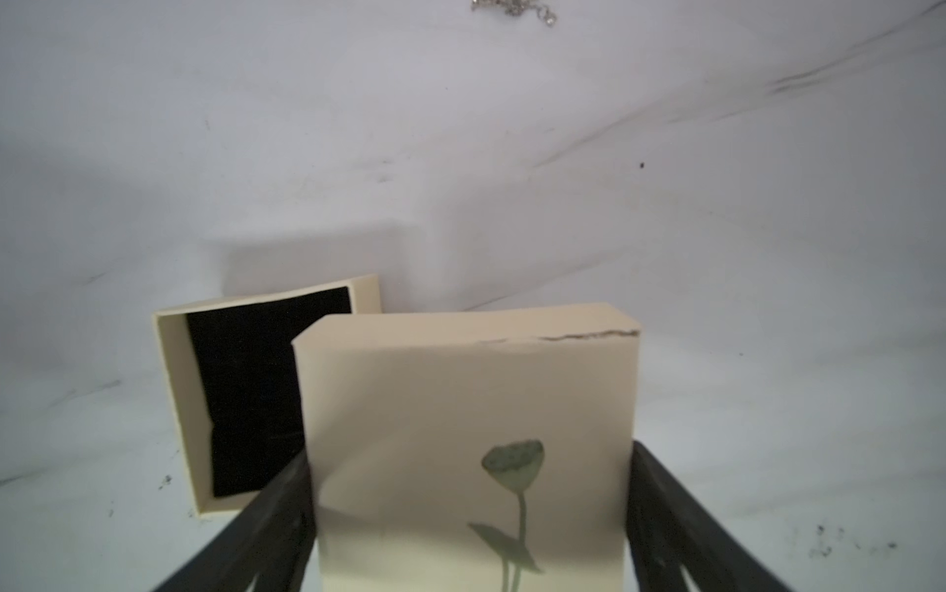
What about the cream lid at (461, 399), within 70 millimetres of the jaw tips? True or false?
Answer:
True.
